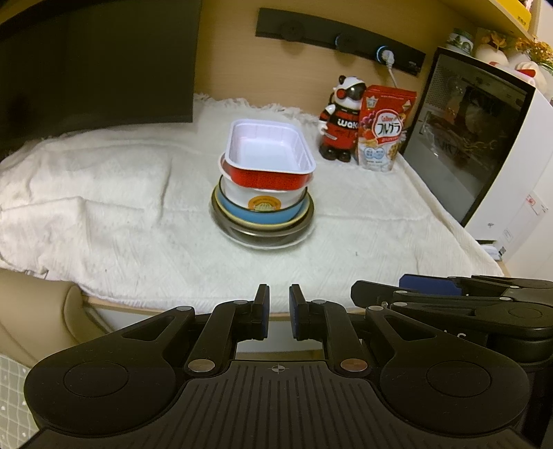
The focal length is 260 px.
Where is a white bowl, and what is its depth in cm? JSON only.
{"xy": [244, 197], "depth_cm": 36.0}
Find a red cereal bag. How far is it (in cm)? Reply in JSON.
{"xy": [384, 106], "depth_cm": 60.3}
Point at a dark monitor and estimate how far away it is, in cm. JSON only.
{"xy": [96, 67], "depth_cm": 40.6}
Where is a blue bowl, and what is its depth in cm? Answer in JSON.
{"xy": [262, 217], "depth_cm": 37.9}
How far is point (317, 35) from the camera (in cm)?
53.8
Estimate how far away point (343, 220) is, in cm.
51.8
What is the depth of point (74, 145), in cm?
47.8
